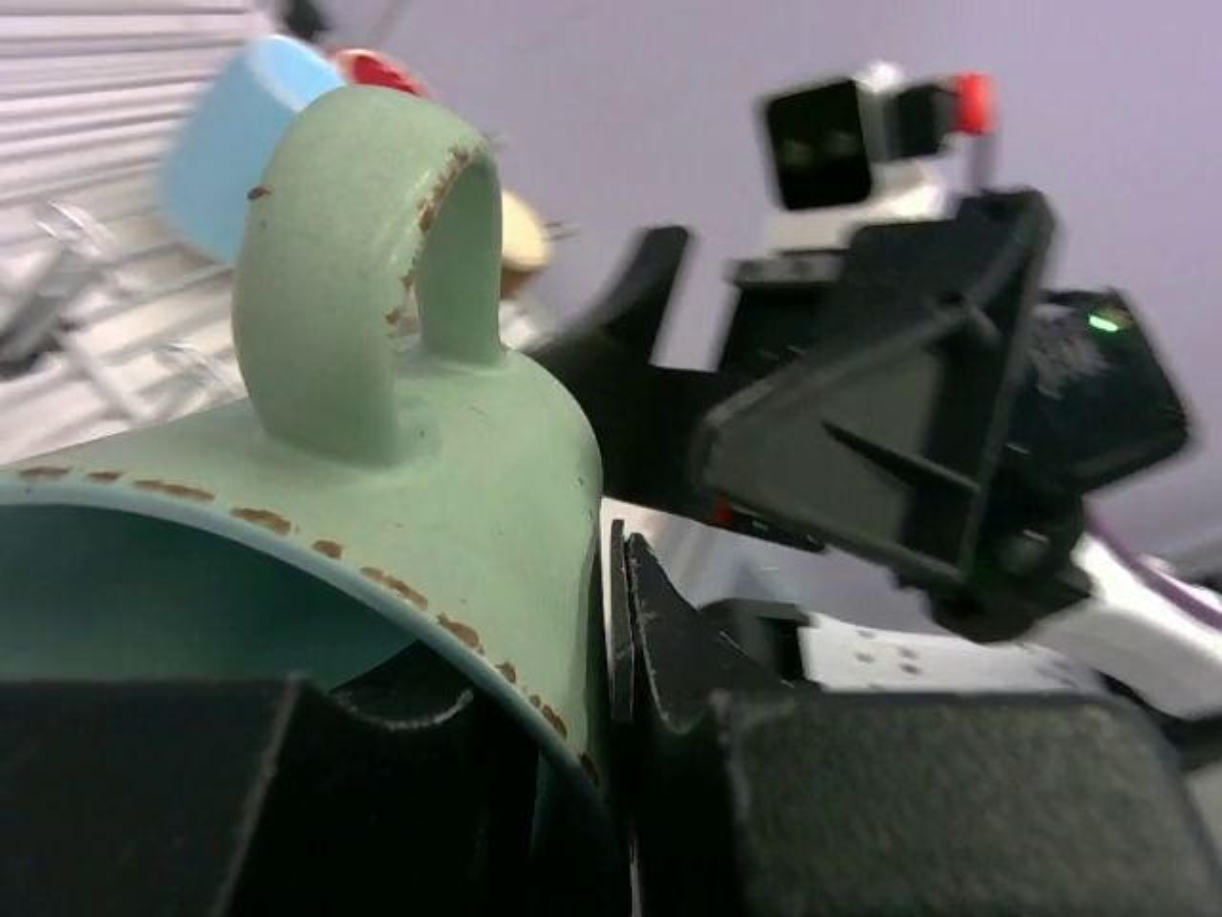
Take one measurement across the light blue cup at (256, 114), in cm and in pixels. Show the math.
Physical span: about 12.0 cm
Endpoints: (182, 236), (301, 43)
Span in pixels = sqrt((301 - 182)^2 + (236 - 43)^2) = 227 px
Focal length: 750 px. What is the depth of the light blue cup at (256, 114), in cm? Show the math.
Distance from the camera = focal length * physical span / span in pixels = 750 * 12.0 / 227 = 39.6 cm
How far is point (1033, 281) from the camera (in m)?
0.188
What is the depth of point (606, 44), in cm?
59.4
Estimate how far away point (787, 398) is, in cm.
15.5
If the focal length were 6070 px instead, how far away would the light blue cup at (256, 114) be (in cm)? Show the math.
Distance from the camera = focal length * physical span / span in pixels = 6070 * 12.0 / 227 = 320.9 cm
